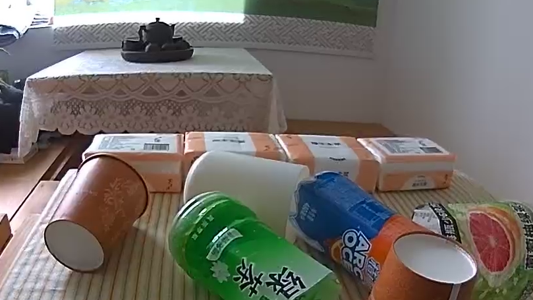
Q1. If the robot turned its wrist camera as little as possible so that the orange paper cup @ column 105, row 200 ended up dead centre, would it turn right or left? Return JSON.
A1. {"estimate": "left"}

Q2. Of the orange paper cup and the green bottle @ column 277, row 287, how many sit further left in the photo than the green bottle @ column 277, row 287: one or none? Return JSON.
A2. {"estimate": "one"}

